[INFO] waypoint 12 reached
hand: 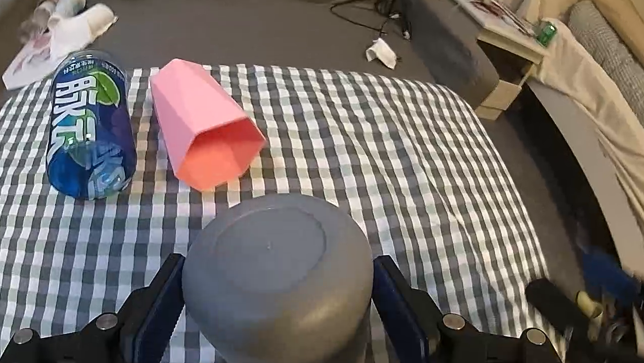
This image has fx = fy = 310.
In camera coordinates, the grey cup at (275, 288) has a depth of 8.5cm.
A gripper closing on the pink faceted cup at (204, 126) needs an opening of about 5.8cm.
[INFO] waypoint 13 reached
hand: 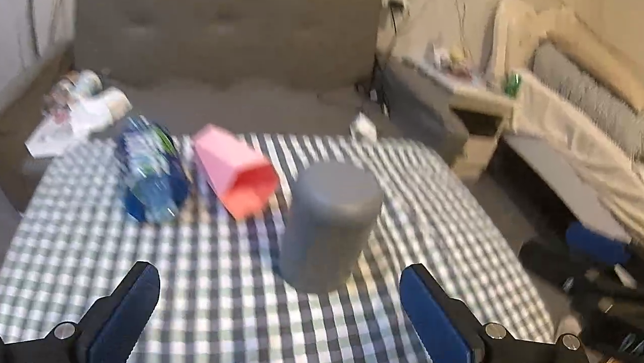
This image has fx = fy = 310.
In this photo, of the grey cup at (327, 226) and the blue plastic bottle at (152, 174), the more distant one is the blue plastic bottle.
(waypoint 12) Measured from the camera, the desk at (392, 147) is 28.3cm away.
